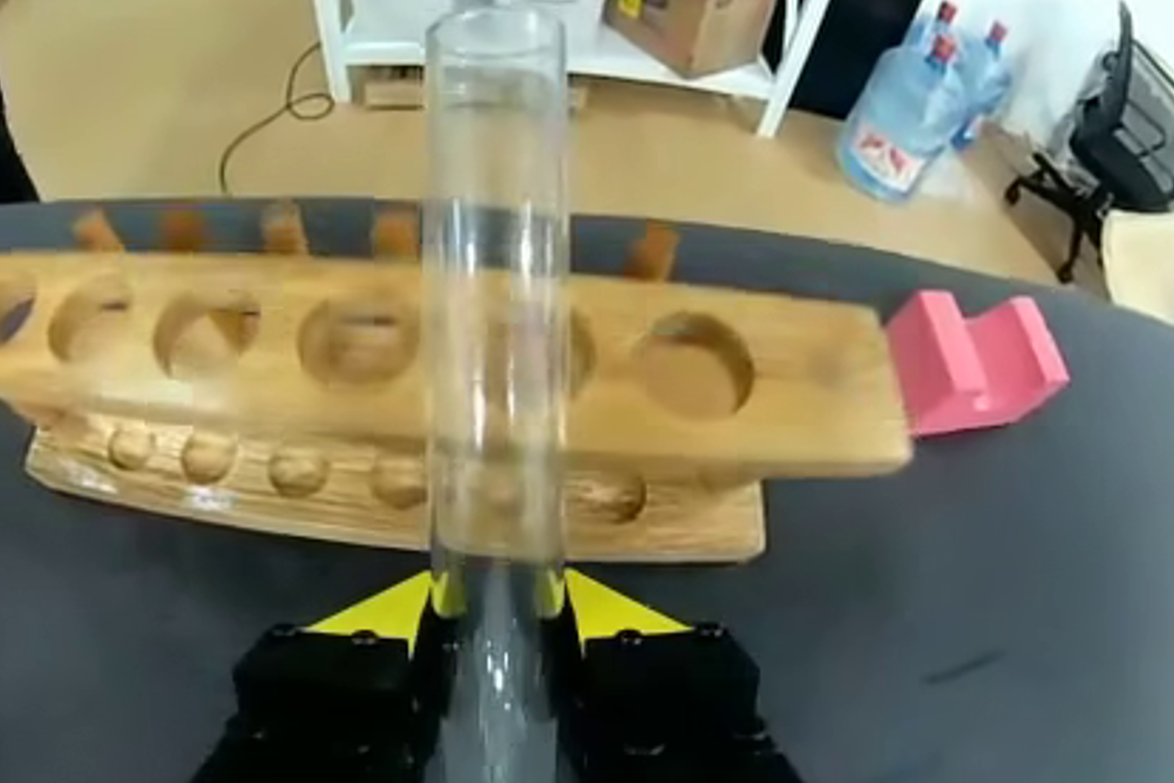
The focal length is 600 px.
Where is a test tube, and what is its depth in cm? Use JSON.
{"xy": [494, 217], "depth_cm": 9.2}
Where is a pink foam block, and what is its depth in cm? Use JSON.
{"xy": [968, 373], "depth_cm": 16.3}
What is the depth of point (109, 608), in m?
0.146
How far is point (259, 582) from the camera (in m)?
0.157
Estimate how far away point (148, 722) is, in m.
0.130
